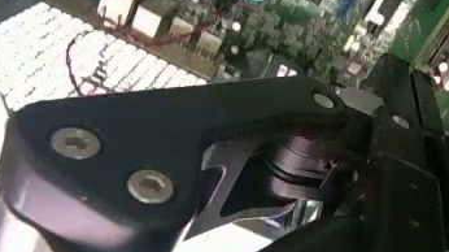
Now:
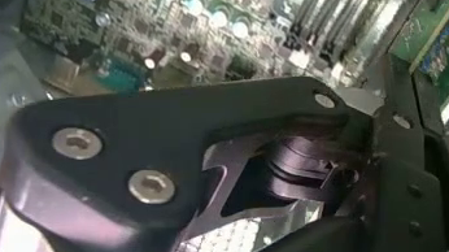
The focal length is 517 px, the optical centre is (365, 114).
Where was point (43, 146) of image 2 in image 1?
on the gripper
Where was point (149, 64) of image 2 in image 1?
out of view
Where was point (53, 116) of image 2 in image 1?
on the gripper
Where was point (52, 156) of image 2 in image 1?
on the gripper
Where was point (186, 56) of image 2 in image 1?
out of view
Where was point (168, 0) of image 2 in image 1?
out of view
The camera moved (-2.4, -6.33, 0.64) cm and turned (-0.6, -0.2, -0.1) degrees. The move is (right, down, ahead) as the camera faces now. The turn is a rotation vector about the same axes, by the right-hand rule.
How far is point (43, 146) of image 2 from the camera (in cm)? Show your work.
Same point in image 1: it moves with the camera, so can't triangulate
Depth ≈ 7.0 cm
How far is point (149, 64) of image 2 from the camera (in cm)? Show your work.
Same point in image 1: out of view, so can't triangulate
Depth ≈ 28.7 cm
